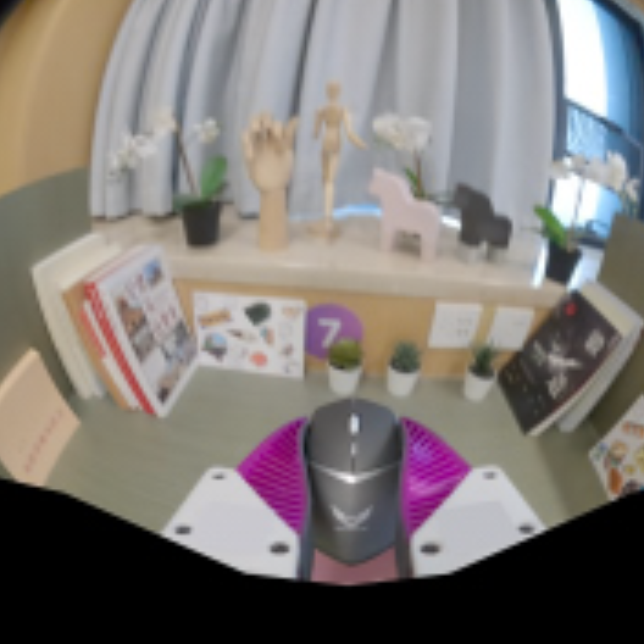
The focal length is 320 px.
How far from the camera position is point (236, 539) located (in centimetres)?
6.8

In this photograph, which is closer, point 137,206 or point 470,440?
point 470,440

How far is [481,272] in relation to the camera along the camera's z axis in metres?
0.537

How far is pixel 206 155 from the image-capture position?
29.77 inches

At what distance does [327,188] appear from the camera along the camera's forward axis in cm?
57.8

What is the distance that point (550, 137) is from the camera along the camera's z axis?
63.6cm

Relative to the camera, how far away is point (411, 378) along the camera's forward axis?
0.541 metres

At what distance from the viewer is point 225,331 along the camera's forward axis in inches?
22.88

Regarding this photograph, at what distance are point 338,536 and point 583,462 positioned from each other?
1.809 feet

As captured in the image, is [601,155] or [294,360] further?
[601,155]

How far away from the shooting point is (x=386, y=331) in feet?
1.853

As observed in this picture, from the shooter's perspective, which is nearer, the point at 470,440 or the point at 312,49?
the point at 470,440

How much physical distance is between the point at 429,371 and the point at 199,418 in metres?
0.437

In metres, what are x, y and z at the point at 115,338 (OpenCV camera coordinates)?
(-0.310, 0.031, 0.405)

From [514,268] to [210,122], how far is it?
2.197ft

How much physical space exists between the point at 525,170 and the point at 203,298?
91.5 centimetres

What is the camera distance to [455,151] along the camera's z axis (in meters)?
0.730

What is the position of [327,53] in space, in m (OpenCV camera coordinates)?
(-0.003, -0.689, 0.608)

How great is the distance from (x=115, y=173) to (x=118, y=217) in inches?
18.11

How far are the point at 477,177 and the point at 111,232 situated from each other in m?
1.026

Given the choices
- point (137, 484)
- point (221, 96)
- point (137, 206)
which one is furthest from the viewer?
point (137, 206)

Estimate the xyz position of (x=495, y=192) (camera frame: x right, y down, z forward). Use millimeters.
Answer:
(473, -351, 731)

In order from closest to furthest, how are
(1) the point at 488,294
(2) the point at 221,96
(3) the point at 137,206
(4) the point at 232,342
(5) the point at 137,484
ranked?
1. (5) the point at 137,484
2. (1) the point at 488,294
3. (4) the point at 232,342
4. (2) the point at 221,96
5. (3) the point at 137,206
